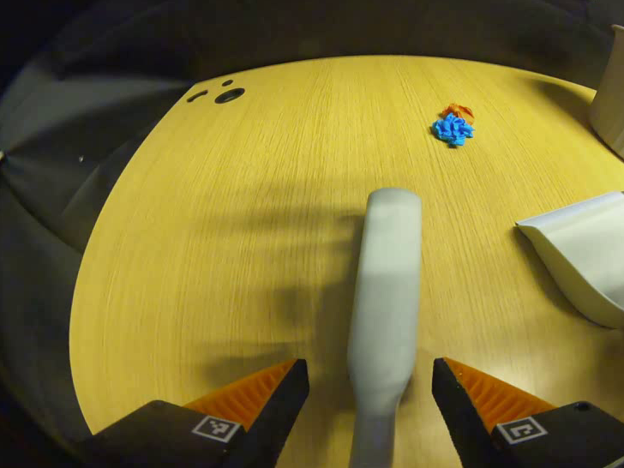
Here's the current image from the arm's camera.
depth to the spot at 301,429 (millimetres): 147
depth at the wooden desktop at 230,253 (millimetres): 235
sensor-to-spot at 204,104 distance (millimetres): 413
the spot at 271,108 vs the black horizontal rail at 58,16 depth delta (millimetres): Not in view.
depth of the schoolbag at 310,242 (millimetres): Not in this picture.
